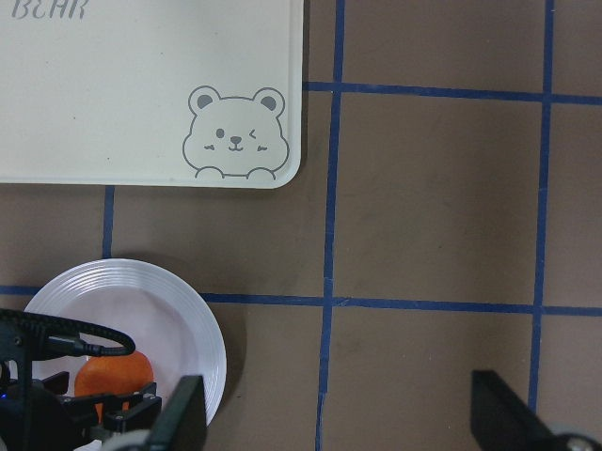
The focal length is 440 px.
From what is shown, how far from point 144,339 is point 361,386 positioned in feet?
0.81

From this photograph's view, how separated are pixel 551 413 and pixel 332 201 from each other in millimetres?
350

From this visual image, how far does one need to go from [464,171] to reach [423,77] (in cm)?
11.4

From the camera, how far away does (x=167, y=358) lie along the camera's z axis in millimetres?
482

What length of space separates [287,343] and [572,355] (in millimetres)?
326

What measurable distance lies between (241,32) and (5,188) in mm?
312

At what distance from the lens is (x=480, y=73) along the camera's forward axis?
0.49 metres

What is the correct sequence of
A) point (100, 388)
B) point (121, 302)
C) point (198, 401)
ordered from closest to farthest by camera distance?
point (198, 401) → point (100, 388) → point (121, 302)

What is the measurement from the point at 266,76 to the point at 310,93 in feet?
0.17

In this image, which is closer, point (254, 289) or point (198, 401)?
point (198, 401)

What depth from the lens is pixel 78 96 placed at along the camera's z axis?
0.48 m

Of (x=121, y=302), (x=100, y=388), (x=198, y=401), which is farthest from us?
(x=121, y=302)

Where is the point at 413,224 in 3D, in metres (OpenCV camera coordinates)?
(0.124, -0.002, 0.491)

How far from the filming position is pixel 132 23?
0.48 metres

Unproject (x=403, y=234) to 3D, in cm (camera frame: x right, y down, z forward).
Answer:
(11.3, 1.0, 49.1)

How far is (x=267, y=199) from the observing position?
0.49m

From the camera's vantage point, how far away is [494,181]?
0.49 meters

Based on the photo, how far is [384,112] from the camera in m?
0.49

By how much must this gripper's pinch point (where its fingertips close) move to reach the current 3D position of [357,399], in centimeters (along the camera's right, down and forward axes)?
(5.0, 13.9, 33.3)

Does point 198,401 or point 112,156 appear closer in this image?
point 198,401

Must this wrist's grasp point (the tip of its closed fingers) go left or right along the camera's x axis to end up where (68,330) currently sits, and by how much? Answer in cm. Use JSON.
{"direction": "left", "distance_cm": 19.1}

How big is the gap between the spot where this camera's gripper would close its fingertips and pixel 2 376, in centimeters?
26.8

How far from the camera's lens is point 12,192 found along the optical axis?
48.1 cm

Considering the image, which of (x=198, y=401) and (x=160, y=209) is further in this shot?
(x=160, y=209)

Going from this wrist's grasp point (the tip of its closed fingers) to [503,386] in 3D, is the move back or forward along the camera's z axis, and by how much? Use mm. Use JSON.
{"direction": "back", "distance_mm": 27}

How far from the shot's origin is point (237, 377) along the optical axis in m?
0.49

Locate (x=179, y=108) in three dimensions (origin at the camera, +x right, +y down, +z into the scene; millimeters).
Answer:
(-136, -129, 481)
